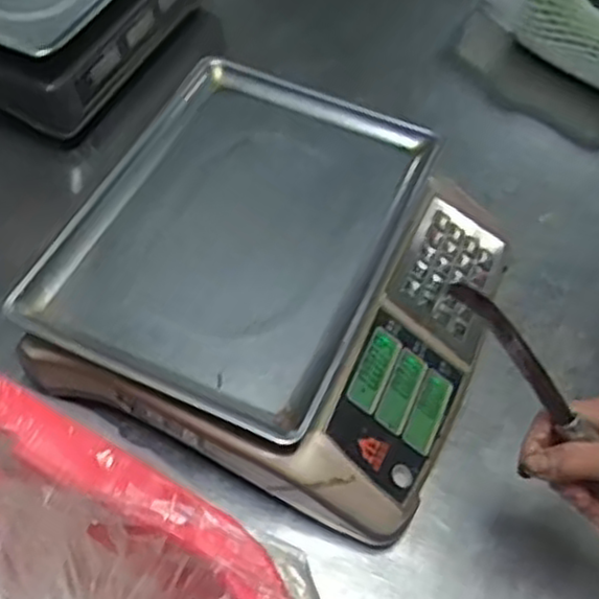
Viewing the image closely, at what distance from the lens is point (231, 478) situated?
2.024 feet

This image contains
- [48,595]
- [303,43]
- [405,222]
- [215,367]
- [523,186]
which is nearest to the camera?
[48,595]

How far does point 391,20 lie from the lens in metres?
1.308

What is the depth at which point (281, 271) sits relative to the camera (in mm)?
626

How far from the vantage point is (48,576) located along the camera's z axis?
1.241 feet

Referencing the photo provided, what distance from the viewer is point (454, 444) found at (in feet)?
2.156

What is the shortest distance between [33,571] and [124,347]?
0.678ft

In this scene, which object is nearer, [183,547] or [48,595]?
[183,547]

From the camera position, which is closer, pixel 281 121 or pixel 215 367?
pixel 215 367

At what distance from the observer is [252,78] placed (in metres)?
0.732

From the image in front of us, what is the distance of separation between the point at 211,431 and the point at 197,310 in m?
0.092

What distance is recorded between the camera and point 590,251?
2.637ft

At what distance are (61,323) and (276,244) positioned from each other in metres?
0.184

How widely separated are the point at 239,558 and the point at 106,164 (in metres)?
0.612

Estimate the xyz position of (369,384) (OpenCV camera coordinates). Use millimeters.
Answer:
(56, 68, 618)

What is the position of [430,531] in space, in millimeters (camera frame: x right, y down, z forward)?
(105, 186, 617)

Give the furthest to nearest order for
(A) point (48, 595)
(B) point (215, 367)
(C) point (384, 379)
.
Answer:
(C) point (384, 379) → (B) point (215, 367) → (A) point (48, 595)

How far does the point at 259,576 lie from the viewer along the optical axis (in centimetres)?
29.7

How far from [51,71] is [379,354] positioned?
0.426m

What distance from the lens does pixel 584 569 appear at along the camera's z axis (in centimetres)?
60.5

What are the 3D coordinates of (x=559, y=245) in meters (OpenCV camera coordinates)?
(0.267, -0.055, 0.801)

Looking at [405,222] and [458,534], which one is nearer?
[458,534]

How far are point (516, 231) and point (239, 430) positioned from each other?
0.397 m
